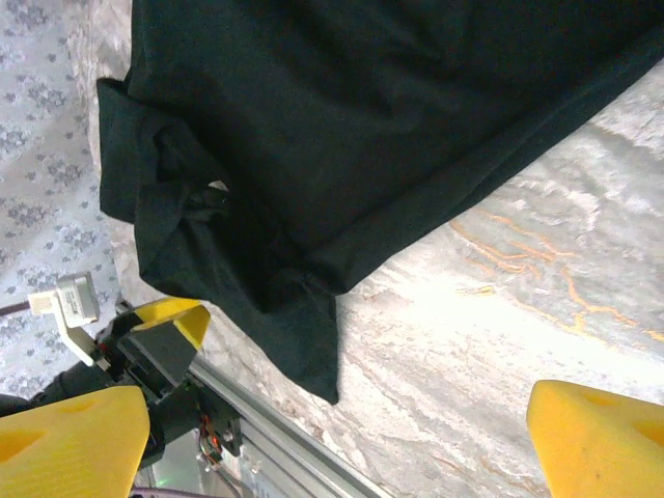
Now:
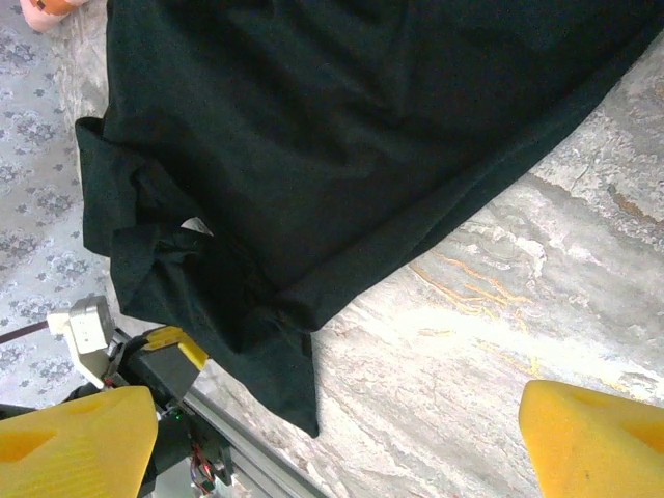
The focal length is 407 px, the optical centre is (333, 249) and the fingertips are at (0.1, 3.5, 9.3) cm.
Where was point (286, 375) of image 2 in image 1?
[308, 341]
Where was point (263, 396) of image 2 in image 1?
[282, 363]
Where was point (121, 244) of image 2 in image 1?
[149, 201]
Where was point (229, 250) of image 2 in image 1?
[255, 212]
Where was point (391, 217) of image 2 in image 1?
[434, 173]
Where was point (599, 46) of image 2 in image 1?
out of view
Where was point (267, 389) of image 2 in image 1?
[287, 355]
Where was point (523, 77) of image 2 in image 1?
[593, 19]
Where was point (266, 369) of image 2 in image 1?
[289, 334]
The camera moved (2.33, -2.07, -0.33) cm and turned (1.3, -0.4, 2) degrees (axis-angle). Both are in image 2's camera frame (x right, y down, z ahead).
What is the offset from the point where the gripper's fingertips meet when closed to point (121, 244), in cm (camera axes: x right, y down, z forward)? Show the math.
Same point in image 1: (149, 201)
Lens distortion: small
With the camera's turn undone = (149, 201) rotated by (-1.3, 0.4, -2) degrees = (151, 217)
Parallax in x = 151 − 121 = 30 px
Pixels from centre = 151 − 333 = -182 px
Depth = (focal length × move right − pixels from centre × move ahead) / parallax = (407 × 2.33 − (-182) × (-0.33)) / 30 = (948.31 − 60.06) / 30 = 888.25 / 30 = 29.6 cm
Right of the camera = (x − centre x) × depth / focal length = (121 − 333) × 29.6 / 407 = -15.4 cm
Down from the camera = (y − centre y) × depth / focal length = (244 − 249) × 29.6 / 407 = -0.4 cm
From the fingertips = (right, down, depth) − fingertips = (-15.4, -0.4, 29.6) − (0.1, 3.5, 9.3) = (-15.5, -3.9, 20.3) cm
Would the fingertips close on that exact spot? no
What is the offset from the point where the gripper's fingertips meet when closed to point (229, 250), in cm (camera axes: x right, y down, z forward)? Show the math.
Same point in image 1: (255, 212)
Lens distortion: small
With the camera's turn undone = (255, 212) rotated by (-1.3, 0.4, -2) degrees = (257, 224)
Parallax in x = 257 − 229 = 28 px
Pixels from centre = 257 − 333 = -76 px
Depth = (focal length × move right − pixels from centre × move ahead) / parallax = (407 × 2.33 − (-76) × (-0.33)) / 28 = (948.31 − 25.08) / 28 = 923.23 / 28 = 33.0 cm
Right of the camera = (x − centre x) × depth / focal length = (229 − 333) × 33.0 / 407 = -8.4 cm
Down from the camera = (y − centre y) × depth / focal length = (250 − 249) × 33.0 / 407 = 0.1 cm
From the fingertips = (right, down, depth) − fingertips = (-8.4, 0.1, 33.0) − (0.1, 3.5, 9.3) = (-8.5, -3.4, 23.7) cm
Would the fingertips close on that exact spot? no
